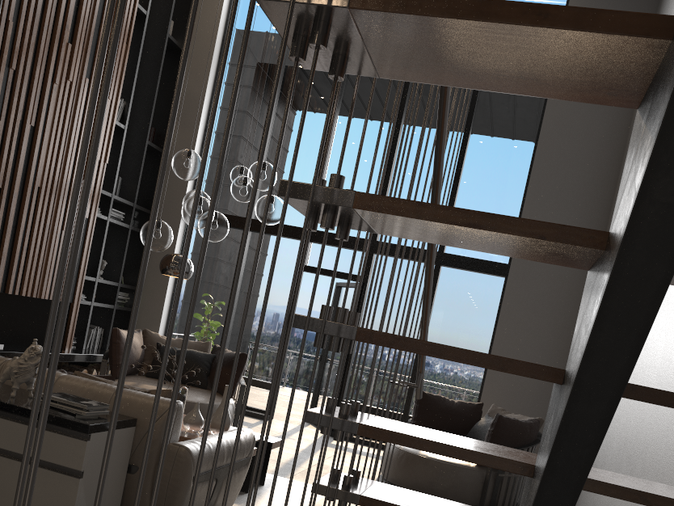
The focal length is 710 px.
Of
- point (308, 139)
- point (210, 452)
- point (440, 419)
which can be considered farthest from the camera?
point (308, 139)

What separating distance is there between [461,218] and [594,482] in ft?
2.43

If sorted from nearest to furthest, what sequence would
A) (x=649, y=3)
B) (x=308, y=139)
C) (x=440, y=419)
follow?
(x=440, y=419) < (x=649, y=3) < (x=308, y=139)

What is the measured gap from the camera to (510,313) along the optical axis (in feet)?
27.3

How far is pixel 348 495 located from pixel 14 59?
608 cm

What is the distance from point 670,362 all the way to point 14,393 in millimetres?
3098

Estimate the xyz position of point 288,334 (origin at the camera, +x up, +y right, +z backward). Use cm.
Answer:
(-15, -9, -134)

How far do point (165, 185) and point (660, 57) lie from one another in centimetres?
910

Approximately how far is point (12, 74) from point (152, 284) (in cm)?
347

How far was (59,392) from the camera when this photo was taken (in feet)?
11.4

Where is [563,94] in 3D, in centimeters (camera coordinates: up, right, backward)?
(24, 35, -115)

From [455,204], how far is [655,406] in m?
5.70

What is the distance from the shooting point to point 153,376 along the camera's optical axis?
7389 millimetres

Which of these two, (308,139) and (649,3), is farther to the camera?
(308,139)

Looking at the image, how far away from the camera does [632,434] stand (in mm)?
3812

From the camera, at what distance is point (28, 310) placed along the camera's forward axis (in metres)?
7.58

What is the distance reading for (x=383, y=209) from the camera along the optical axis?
4.00 feet

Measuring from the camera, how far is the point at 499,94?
9041 mm

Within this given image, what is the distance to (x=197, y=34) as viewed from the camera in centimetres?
984

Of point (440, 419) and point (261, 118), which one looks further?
point (261, 118)

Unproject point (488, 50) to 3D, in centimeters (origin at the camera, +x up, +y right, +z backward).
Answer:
(28, 21, -106)

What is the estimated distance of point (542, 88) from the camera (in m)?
1.15

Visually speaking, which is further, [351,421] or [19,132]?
[19,132]
